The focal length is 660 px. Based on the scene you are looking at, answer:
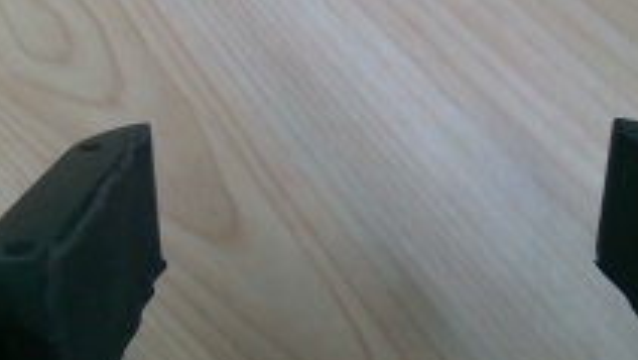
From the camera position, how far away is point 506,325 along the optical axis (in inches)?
5.39

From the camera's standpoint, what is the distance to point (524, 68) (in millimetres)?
151

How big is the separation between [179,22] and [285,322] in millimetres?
67

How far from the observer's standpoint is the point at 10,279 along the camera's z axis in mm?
64

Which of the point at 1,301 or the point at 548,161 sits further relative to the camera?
the point at 548,161

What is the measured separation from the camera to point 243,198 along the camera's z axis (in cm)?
13.5

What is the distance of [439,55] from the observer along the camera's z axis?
149mm

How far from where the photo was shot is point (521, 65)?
0.497ft

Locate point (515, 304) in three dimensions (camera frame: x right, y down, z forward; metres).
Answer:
(0.041, 0.025, 0.138)

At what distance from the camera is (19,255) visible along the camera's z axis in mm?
65

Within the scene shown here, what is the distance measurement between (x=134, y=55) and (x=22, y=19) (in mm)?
24

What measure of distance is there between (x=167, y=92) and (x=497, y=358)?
0.283ft

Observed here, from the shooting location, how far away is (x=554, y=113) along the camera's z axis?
0.150 meters

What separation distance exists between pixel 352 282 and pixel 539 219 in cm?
4.4

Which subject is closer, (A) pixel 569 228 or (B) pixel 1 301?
(B) pixel 1 301

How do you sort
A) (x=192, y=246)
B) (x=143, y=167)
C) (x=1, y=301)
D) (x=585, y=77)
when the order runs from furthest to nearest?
(x=585, y=77) → (x=192, y=246) → (x=143, y=167) → (x=1, y=301)

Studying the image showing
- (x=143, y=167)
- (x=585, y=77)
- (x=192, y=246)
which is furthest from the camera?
(x=585, y=77)

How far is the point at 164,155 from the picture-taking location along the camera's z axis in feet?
0.441

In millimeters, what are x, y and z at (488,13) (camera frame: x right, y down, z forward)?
(40, -40, 154)

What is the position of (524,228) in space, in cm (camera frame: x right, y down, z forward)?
(4.4, 1.0, 14.2)

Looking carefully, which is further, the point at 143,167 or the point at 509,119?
the point at 509,119

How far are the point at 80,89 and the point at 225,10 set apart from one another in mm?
35

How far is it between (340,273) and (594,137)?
0.221 ft
